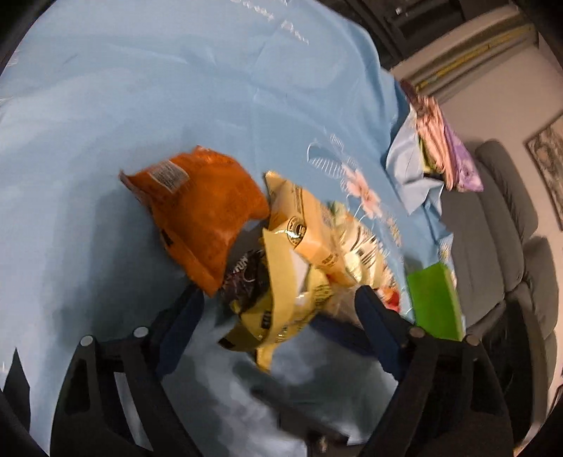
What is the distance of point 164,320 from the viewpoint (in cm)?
7.1

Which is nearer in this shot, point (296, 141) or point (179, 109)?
point (179, 109)

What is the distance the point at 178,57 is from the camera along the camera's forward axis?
187 mm

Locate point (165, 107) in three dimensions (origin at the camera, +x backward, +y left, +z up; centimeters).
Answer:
(-15.3, 10.7, 11.2)

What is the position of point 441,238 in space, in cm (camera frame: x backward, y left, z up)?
(-58.1, -53.5, -3.0)

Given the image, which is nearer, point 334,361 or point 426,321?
point 334,361

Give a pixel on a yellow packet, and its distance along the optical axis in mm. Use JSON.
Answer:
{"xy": [282, 309], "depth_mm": 97}

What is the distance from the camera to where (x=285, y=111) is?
296 mm

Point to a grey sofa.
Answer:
[503, 218]

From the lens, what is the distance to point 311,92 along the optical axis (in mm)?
358

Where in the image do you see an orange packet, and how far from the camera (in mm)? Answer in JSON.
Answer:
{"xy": [208, 211], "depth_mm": 103}

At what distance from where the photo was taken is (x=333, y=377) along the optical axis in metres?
0.15

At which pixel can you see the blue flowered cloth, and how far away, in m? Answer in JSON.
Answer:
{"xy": [141, 88], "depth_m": 0.138}

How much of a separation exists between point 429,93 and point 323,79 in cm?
105.5

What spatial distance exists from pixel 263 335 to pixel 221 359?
3.8 centimetres

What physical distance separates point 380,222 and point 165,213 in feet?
1.12

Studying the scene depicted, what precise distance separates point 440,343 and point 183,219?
0.13 metres

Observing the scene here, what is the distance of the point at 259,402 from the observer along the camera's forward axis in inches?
4.24

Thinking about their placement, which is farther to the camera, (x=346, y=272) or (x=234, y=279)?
(x=346, y=272)

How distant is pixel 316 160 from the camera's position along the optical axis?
0.29 meters

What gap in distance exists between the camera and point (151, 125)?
0.452ft

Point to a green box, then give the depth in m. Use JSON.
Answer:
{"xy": [435, 299], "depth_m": 0.275}

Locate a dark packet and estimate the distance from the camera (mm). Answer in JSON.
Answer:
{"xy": [243, 278], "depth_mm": 108}
